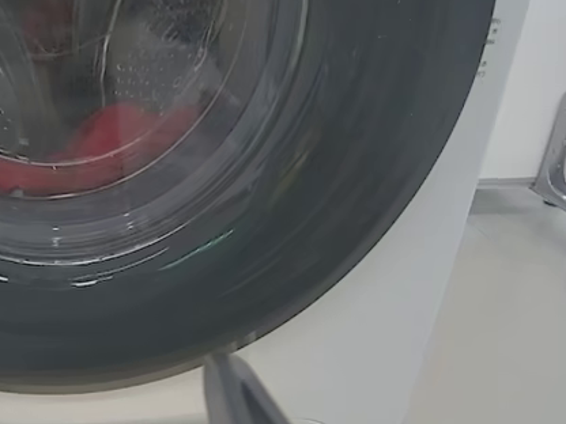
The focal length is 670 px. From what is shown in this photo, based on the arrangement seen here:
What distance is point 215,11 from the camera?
425 mm

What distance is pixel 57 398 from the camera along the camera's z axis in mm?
464

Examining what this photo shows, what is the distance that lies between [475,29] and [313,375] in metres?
0.266

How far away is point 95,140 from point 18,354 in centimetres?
16.6

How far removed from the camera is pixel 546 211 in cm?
129.1

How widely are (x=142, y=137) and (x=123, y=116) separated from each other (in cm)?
2.0

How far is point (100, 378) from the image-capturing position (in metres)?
0.421

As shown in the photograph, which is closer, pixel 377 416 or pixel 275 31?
pixel 275 31

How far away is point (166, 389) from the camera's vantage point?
1.613ft

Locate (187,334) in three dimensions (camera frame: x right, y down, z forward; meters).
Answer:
(-0.058, 0.078, 0.422)

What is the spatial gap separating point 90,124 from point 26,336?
0.162m

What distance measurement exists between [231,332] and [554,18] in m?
0.874

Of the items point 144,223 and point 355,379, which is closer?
point 144,223

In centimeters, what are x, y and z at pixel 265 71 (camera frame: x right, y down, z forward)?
(-1.2, -8.4, 42.9)

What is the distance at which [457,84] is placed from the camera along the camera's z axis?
1.346 feet

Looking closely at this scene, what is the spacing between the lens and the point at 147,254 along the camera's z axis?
41.6 centimetres

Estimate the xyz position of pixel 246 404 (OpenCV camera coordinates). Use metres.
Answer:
(-0.005, 0.026, 0.092)

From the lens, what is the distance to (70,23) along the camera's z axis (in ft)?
1.391

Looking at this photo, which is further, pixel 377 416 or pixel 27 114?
pixel 377 416

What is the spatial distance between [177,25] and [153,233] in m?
0.133

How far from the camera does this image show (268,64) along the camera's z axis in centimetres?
42.7
